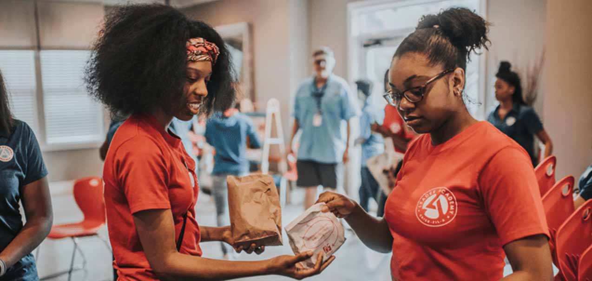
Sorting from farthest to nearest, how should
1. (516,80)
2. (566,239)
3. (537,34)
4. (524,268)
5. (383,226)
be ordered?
1. (537,34)
2. (516,80)
3. (566,239)
4. (383,226)
5. (524,268)

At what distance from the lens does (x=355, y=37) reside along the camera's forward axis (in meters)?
6.50

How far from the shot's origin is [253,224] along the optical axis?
4.47ft

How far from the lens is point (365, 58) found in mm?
6562

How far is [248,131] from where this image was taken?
15.8ft

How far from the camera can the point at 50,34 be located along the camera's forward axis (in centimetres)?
741

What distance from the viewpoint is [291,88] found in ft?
22.3

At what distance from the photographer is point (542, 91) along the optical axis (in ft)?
16.1

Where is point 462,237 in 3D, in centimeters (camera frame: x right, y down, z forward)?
(42, 24, 118)

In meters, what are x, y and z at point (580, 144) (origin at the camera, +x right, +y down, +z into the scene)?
(2.40, 0.03, 3.95)

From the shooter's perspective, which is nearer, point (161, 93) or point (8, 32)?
point (161, 93)

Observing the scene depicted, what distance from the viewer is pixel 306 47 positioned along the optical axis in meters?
6.97

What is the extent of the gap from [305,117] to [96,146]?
438 cm

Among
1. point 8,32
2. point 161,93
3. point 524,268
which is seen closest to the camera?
point 524,268

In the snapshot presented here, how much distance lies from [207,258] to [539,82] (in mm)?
4677

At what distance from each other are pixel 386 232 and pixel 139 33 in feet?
3.18

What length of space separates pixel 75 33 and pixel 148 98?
7293 mm

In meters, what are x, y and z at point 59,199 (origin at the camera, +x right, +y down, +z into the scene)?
(-3.63, 0.91, 7.18)

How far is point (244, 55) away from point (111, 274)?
13.9 feet

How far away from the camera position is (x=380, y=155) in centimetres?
366

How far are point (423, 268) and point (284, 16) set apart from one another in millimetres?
5884

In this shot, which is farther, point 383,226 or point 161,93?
point 383,226
